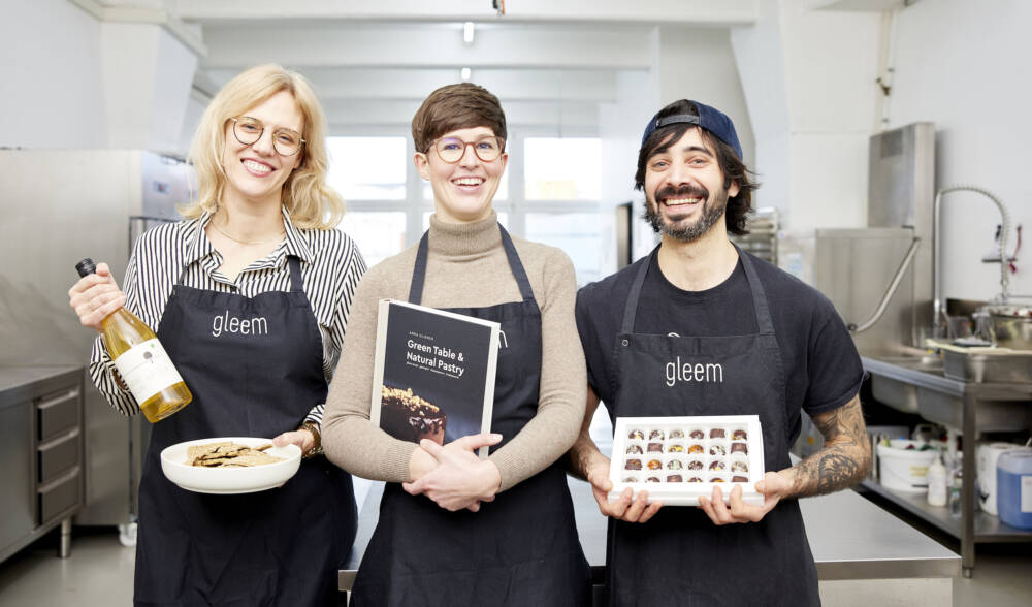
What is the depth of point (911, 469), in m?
4.137
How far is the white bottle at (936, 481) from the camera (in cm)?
390.6
